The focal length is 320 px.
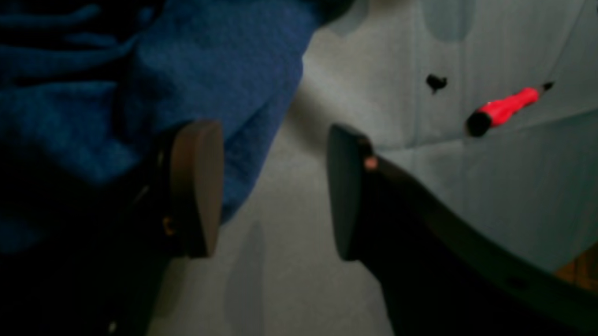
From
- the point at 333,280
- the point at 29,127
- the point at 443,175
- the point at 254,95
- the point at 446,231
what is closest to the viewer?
the point at 446,231

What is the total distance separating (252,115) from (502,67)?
0.849 feet

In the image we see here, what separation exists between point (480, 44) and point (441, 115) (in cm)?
7.7

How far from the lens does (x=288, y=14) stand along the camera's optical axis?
0.155 meters

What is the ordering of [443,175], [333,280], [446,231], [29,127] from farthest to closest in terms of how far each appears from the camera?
[443,175]
[333,280]
[29,127]
[446,231]

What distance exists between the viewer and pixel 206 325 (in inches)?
6.19

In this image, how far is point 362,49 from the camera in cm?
20.1

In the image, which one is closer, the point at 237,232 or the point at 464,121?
the point at 237,232

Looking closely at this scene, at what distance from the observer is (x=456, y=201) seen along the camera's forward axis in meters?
0.268

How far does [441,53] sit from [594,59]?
0.294 meters

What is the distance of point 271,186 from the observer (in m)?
0.172

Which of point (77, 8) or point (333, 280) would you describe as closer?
point (77, 8)

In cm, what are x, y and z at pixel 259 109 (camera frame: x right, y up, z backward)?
(-1.9, 2.7, -14.6)

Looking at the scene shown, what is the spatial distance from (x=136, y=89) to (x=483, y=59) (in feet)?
0.907

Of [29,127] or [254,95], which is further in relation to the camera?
[254,95]

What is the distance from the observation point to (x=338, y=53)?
0.190 m

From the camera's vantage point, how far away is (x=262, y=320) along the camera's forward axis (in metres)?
0.176

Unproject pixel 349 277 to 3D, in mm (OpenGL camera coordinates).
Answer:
(32, -72, -211)

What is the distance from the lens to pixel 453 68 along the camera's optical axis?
25.4cm

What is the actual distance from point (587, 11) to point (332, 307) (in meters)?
0.447

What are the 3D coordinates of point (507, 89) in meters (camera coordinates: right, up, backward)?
(0.186, 0.071, -0.299)

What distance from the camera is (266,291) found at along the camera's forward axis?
0.176 meters

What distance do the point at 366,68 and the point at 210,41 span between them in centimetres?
11.0
